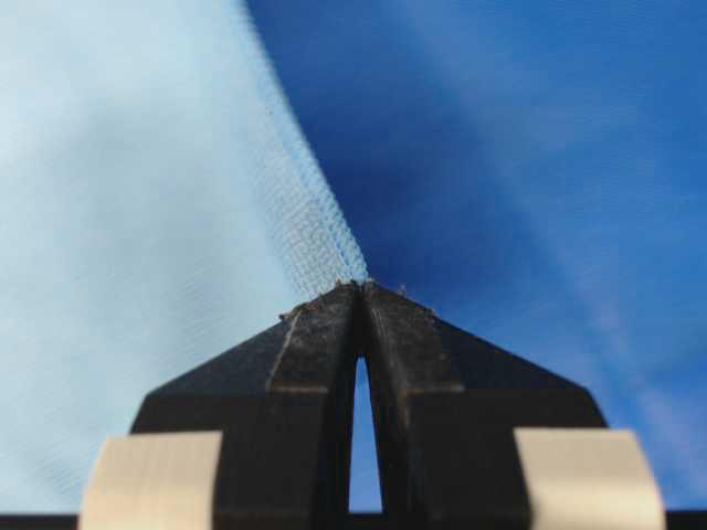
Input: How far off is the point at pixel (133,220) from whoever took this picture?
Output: 205 mm
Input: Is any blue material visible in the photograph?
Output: Yes, it is.
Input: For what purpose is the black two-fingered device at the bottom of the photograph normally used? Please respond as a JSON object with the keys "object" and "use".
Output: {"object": "gripper", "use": "grasping and holding items"}
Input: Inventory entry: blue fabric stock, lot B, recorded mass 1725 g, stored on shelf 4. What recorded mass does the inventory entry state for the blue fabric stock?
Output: 1725 g
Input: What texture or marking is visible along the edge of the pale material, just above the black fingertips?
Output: A fine, stitch-like woven texture
